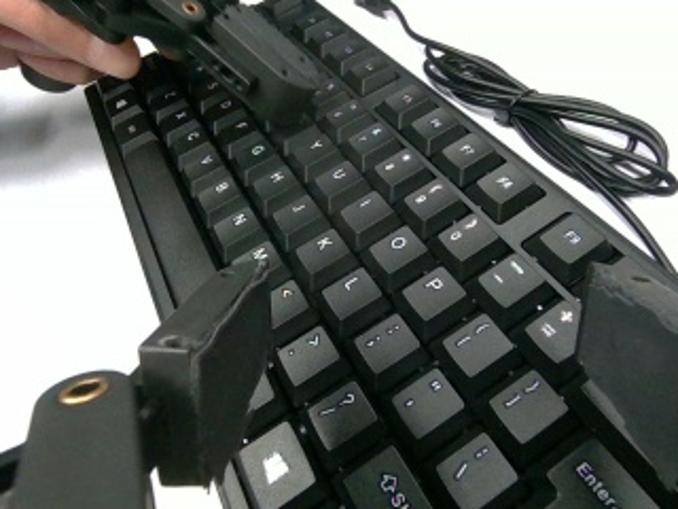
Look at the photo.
Which one is closer up, the point at 301,488 or the point at 151,164?

point at 301,488

Would you say the point at 276,461 is behind the point at 365,158, depth-wise, from the camera's view? Answer yes or no.

no

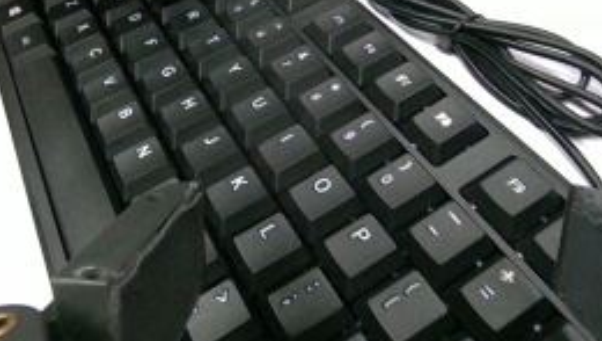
Which one is closer up, the point at 559,24 or the point at 542,96?

point at 542,96

